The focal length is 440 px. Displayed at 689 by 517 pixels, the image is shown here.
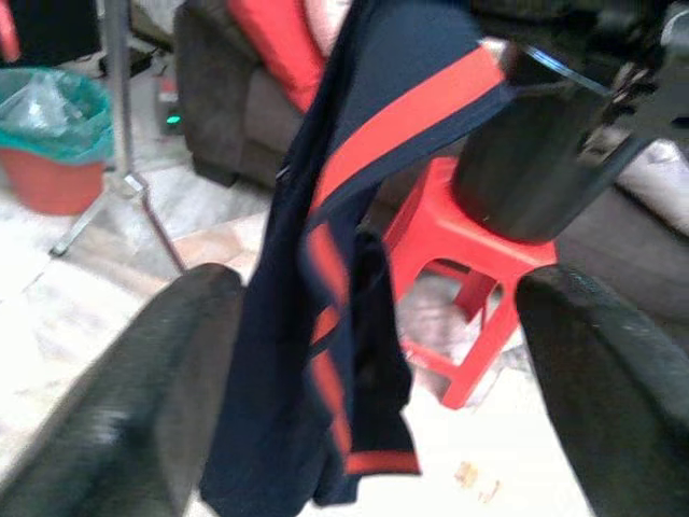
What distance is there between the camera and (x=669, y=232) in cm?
100.3

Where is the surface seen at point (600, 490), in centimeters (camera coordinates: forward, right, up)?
(7.0, 4.0, -3.7)

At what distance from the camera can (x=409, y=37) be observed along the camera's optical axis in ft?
0.408

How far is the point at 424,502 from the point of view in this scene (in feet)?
2.732

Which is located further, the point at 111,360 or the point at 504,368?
the point at 504,368

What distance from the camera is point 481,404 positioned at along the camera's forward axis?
3.323ft

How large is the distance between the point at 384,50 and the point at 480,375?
2.935 feet

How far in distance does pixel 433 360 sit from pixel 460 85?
0.883 meters

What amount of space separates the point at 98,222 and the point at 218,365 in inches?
43.62

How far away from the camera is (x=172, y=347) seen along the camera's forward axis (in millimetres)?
64

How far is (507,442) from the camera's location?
3.219ft

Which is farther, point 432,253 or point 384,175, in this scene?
point 432,253

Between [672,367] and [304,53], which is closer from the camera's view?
[672,367]

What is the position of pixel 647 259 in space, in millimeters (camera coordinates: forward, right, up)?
(1014, 683, 2)

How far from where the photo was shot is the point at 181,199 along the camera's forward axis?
3.794ft

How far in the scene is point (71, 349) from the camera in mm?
805

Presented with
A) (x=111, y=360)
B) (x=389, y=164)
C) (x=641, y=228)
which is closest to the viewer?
(x=111, y=360)

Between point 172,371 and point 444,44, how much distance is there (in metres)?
0.107

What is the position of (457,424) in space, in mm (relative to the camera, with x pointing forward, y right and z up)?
(970, 229, -368)

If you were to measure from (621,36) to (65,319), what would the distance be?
97.8 centimetres

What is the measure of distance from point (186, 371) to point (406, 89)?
0.093m

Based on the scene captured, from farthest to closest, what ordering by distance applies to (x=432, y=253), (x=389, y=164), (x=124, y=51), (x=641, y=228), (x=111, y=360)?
(x=641, y=228), (x=432, y=253), (x=124, y=51), (x=389, y=164), (x=111, y=360)

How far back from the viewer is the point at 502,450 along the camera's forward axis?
962 mm
